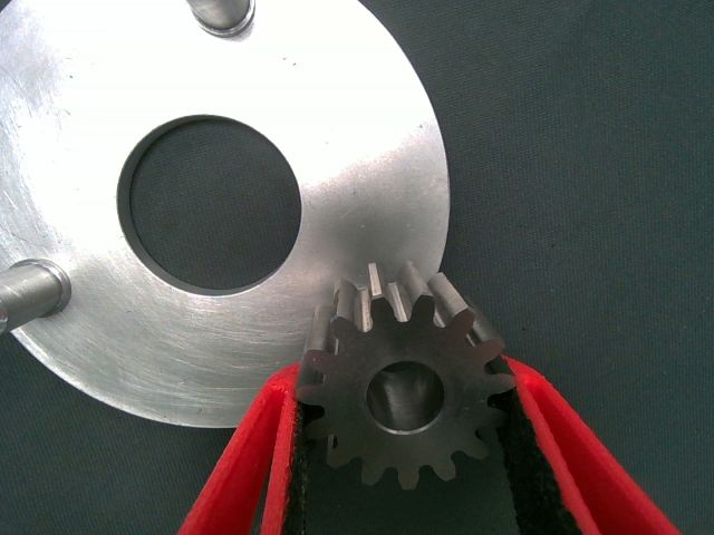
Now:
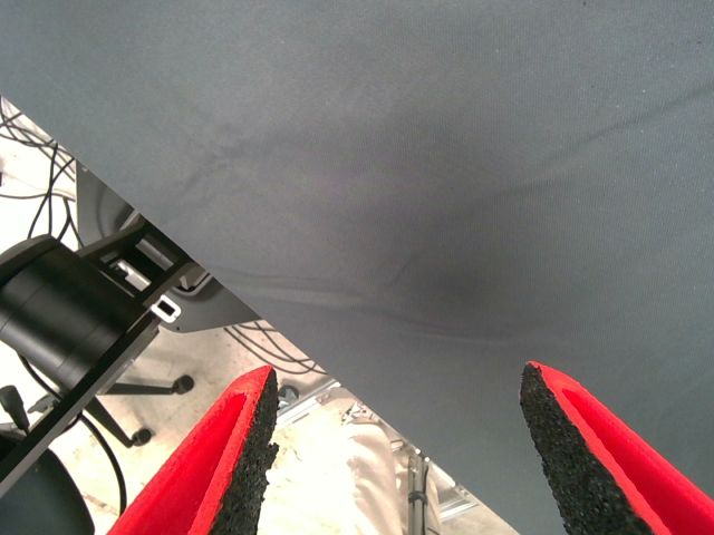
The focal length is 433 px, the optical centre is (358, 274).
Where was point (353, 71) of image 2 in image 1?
out of view
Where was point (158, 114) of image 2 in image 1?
out of view
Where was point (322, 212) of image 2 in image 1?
out of view
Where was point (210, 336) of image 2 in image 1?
out of view
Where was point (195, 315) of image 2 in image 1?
out of view
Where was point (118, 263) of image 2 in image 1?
out of view
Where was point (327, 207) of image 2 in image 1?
out of view
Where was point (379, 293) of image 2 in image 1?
out of view
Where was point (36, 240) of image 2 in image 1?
out of view
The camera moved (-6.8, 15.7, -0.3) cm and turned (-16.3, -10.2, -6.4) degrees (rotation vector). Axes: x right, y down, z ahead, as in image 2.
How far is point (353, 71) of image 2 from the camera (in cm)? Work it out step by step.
Same point in image 1: out of view, so can't triangulate
Depth ≈ 19.9 cm
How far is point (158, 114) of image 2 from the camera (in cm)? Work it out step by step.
Same point in image 1: out of view, so can't triangulate
Depth ≈ 21.8 cm
